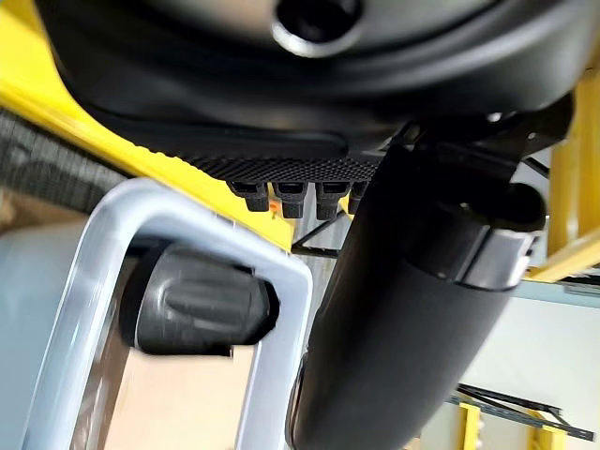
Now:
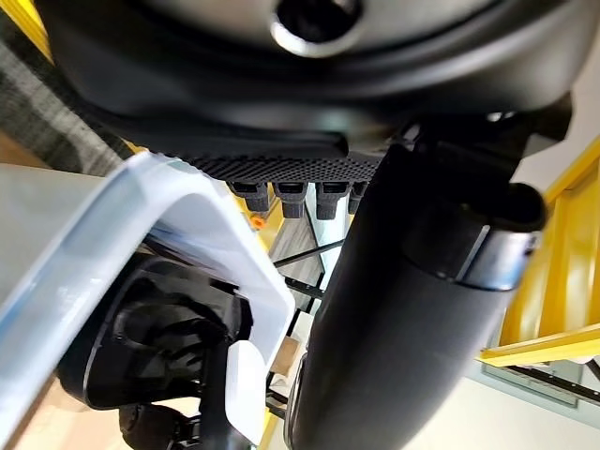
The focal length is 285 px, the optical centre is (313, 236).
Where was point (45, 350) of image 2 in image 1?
[64, 350]
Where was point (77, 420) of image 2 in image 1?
[141, 396]
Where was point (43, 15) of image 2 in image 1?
on the gripper
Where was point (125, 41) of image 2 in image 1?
on the gripper
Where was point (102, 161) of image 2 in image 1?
hidden
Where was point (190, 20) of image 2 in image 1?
on the gripper
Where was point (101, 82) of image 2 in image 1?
on the gripper
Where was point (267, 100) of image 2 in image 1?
on the gripper
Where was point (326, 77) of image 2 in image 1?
on the gripper
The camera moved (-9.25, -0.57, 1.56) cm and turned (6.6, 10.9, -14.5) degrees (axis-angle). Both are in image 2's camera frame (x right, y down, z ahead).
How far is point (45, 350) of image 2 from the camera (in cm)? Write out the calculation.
In image 1: (64, 350)
Lens distortion: small
Corrected for the turn = (64, 350) rotated by (-6.6, -10.9, 14.5) degrees = (-104, 328)
Parallax in x = -104 - 45 = -149 px
Pixels from centre = -104 - 313 = -417 px
Depth = (focal length * move right - pixels from centre * move ahead) / parallax = (285 * (-9.25) - (-417) * 1.56) / (-149) = (-2636.25 - (-650.52)) / (-149) = -1985.73 / (-149) = 13.3 cm
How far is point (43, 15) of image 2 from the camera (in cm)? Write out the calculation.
In image 1: it moves with the camera, so can't triangulate
Depth: about 4.2 cm
